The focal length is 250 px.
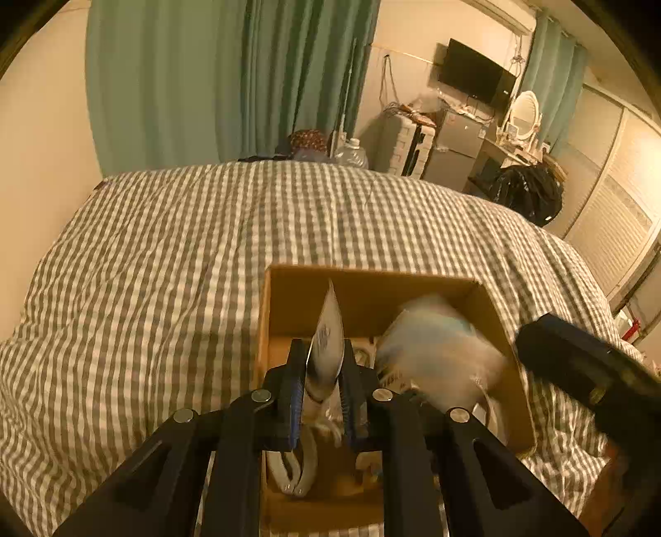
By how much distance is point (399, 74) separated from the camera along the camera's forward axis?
1.407 metres

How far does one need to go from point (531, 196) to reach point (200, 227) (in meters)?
1.491

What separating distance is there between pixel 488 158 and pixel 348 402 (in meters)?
2.348

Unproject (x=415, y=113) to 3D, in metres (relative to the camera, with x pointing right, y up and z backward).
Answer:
(0.685, 1.216, -1.441)

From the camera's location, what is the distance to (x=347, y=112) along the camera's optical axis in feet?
5.683

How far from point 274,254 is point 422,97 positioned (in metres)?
2.053

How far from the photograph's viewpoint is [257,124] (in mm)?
1748

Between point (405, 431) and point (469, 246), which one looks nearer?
point (405, 431)

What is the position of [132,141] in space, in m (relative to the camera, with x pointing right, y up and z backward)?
(-0.599, 0.451, -0.555)

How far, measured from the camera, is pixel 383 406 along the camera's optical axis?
0.237 feet

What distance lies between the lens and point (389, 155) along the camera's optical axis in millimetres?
1618

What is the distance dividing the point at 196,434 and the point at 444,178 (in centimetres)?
210.3

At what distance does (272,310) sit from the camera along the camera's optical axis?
22.7 cm

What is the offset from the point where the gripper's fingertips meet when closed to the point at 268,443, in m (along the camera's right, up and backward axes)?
(-0.016, -0.016, 0.064)

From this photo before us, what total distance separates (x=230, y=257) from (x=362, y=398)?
0.286 m

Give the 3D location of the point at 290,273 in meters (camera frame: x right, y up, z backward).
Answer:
(-0.023, 0.007, -0.197)

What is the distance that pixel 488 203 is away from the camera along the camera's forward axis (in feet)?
1.645

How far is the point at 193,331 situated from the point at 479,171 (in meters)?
2.304

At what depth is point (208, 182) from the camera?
425 mm

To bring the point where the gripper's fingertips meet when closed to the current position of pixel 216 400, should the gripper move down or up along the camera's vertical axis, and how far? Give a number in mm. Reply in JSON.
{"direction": "down", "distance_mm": 76}

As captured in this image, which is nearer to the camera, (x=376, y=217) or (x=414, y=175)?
(x=376, y=217)

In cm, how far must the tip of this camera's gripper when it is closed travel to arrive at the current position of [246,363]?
13.9

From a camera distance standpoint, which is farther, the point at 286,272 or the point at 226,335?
the point at 226,335

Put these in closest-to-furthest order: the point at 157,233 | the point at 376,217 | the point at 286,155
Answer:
the point at 157,233
the point at 376,217
the point at 286,155

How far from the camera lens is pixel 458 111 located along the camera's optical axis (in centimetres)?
133.3

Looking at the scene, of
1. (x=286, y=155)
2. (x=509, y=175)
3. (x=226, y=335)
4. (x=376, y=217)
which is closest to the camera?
(x=226, y=335)

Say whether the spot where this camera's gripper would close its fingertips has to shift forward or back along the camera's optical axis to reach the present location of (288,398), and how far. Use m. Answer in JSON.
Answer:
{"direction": "back", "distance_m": 0.051}
